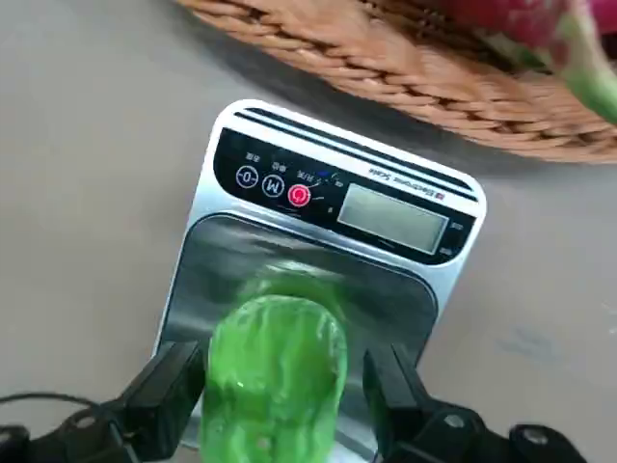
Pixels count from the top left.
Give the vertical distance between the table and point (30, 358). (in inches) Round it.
~0 in
